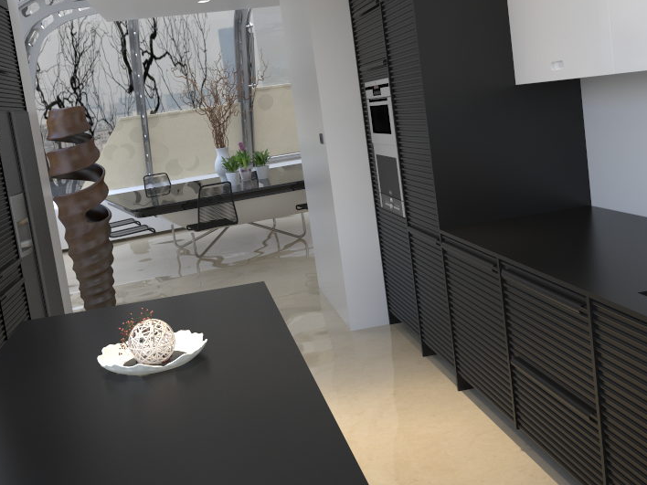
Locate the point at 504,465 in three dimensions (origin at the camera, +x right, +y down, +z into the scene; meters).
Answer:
(0.74, 0.91, 3.39)

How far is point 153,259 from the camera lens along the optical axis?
9593 millimetres

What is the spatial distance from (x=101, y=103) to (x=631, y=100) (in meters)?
8.97

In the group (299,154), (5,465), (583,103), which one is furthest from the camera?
(299,154)

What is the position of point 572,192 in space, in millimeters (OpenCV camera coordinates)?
(1276, -259, 4201)

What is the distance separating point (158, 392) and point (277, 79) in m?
10.5

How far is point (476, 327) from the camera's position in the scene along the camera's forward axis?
12.6 ft

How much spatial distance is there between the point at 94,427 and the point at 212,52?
1027 cm

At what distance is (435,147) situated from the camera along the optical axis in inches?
159

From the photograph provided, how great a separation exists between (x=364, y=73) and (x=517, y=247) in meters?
2.13

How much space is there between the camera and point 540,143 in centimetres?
413

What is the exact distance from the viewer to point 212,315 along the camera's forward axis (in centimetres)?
297

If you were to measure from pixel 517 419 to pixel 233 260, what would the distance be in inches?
224

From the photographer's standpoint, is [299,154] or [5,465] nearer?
[5,465]

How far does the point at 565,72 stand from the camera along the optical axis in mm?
3535

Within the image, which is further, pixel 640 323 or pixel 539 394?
pixel 539 394

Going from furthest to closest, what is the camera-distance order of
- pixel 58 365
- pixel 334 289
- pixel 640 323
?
pixel 334 289
pixel 58 365
pixel 640 323

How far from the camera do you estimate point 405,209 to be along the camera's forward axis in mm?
4707

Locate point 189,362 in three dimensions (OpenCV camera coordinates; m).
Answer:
(-0.40, 0.36, 2.44)

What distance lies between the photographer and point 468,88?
13.2 ft

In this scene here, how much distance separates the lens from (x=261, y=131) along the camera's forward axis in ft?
40.8

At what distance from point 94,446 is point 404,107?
2.98m

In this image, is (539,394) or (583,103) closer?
(539,394)
